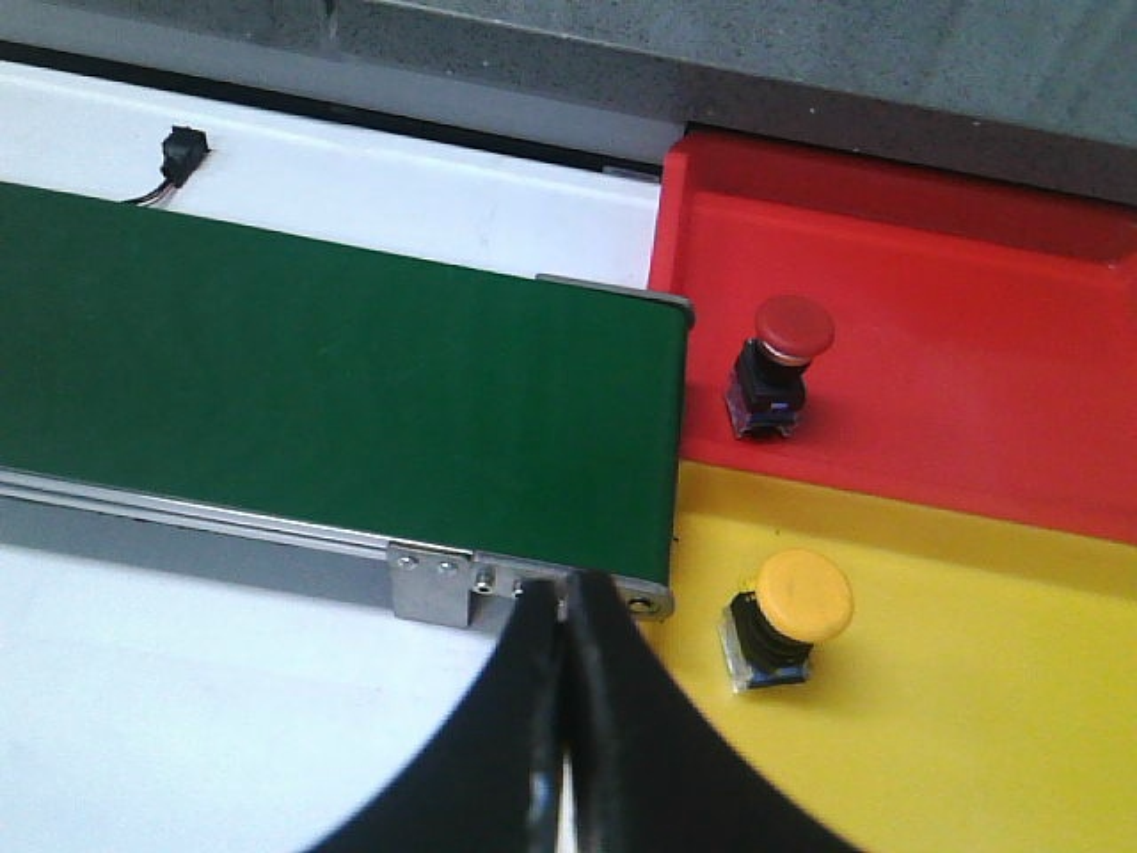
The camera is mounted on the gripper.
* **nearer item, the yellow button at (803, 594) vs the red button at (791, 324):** the yellow button
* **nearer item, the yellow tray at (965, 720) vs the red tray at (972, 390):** the yellow tray
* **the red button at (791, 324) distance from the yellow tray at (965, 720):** 19 cm
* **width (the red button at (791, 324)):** 4 cm
